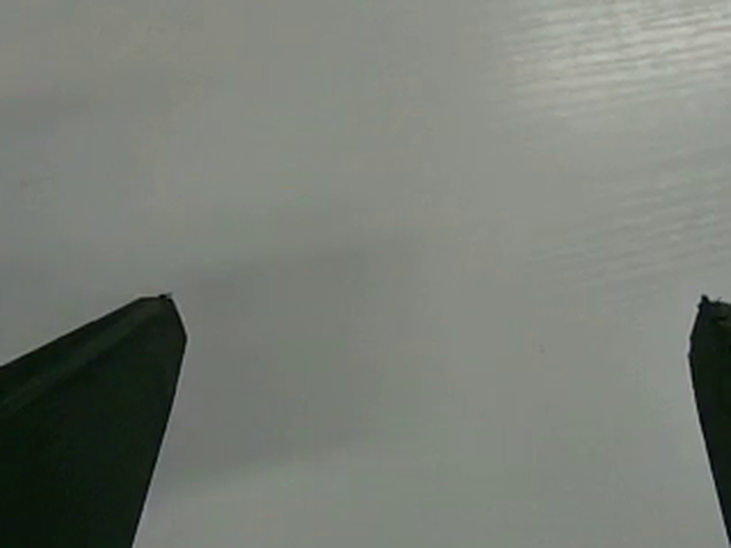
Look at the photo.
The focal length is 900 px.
**Question:** Depth to the spot at column 435, row 352, please.
**Answer:** 32.0 centimeters

**Question:** Of the spot at column 633, row 78 and the spot at column 30, row 359, which sits deeper in the scene?
**Answer:** The spot at column 633, row 78

**Question:** Work out how far the spot at column 478, row 53 is from the camera's viewpoint.
**Answer:** 30.0 centimeters

**Question:** How much distance separates the camera from the spot at column 266, row 208?
**Answer:** 31.1 centimeters

